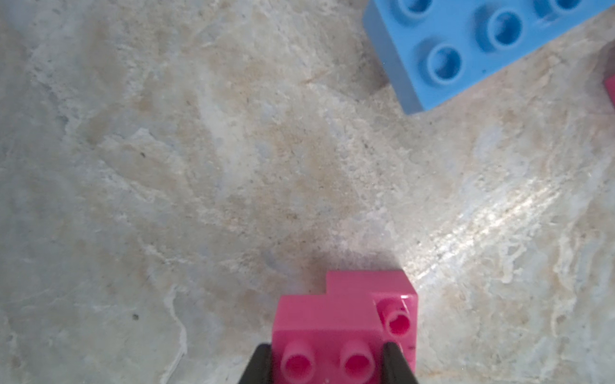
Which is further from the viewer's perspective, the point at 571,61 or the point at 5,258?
the point at 5,258

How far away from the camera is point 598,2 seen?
2.87 inches

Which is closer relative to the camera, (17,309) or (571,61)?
(571,61)

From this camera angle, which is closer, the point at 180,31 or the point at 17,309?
the point at 180,31

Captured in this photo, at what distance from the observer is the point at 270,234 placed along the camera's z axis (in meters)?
0.128

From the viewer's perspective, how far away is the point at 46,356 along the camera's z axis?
5.59 inches

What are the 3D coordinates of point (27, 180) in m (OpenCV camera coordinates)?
(-0.106, -0.005, 0.130)

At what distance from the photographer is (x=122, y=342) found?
0.456 feet

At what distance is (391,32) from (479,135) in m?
0.062

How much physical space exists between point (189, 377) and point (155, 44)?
124mm

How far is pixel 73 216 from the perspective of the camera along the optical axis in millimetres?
131

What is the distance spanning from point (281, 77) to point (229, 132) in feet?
0.090

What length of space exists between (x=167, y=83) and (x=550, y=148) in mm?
147

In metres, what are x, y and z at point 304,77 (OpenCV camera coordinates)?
(-0.001, -0.040, 0.117)

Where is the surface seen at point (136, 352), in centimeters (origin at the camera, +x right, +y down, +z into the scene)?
(-6.9, 6.1, 13.9)

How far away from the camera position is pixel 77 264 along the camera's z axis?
13.4 cm

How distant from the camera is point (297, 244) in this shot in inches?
5.05

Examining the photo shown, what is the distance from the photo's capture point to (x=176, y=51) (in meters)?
0.118

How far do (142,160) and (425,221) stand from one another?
111 mm

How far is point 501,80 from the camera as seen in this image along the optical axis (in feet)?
0.372

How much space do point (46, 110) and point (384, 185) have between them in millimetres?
130
